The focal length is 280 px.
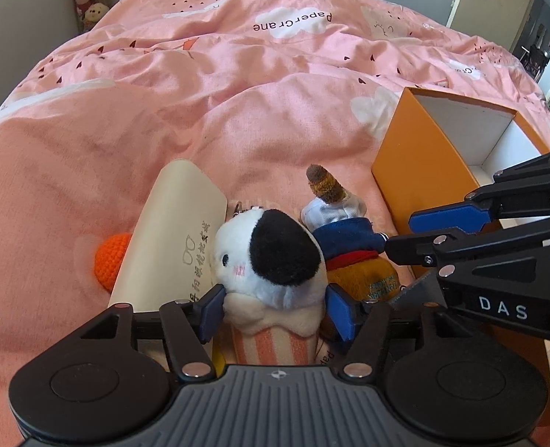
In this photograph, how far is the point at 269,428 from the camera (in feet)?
0.137

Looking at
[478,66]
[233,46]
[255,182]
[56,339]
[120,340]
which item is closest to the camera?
[120,340]

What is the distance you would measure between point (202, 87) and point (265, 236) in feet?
0.835

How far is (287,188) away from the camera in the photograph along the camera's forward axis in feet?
0.809

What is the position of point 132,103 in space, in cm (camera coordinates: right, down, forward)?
(-14.5, -12.2, 23.3)

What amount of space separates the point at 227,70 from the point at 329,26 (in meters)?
0.305

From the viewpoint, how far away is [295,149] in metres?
0.264

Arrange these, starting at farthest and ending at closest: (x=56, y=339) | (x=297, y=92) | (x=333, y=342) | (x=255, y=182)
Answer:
(x=297, y=92) > (x=255, y=182) > (x=333, y=342) > (x=56, y=339)

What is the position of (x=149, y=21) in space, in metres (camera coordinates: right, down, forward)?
(-0.296, -0.474, 0.466)

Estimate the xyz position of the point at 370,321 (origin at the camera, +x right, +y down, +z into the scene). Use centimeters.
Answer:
(3.2, 3.3, 8.6)

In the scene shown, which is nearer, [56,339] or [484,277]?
[484,277]

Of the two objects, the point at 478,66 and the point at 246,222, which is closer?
the point at 246,222

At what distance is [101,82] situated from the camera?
223 mm

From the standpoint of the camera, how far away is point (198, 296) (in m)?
0.158

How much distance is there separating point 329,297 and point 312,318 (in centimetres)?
1.8

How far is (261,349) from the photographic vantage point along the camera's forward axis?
14.7 cm

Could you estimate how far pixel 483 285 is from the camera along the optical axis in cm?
6.8

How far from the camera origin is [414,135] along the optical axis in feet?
0.704

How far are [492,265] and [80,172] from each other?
243 millimetres

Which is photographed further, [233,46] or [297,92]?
[233,46]

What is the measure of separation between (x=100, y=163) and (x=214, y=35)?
38.4cm

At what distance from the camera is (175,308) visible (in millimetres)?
95
